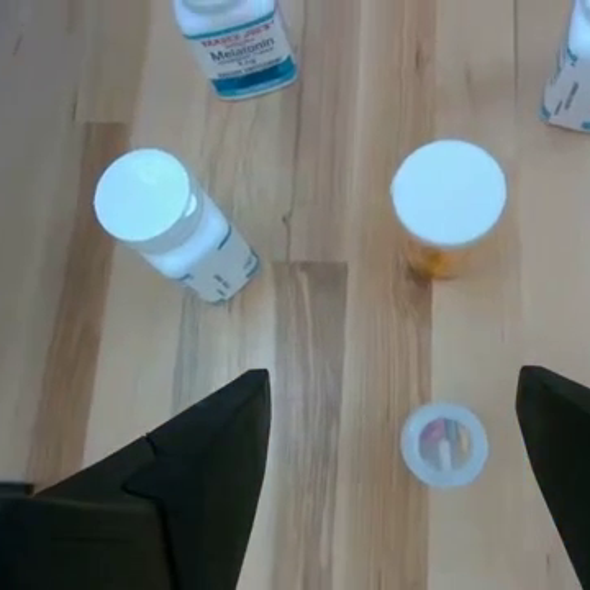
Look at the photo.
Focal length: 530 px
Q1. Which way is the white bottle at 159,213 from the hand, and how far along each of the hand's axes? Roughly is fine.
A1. 8 centimetres to the left / 2 centimetres up / 11 centimetres forward

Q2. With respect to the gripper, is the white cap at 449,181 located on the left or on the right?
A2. right

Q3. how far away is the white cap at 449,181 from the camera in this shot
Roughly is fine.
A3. ~21 centimetres

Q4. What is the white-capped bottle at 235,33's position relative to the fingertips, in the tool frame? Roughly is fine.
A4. 6 centimetres to the left / 9 centimetres up / 19 centimetres forward

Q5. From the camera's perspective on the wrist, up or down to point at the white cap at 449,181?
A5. up

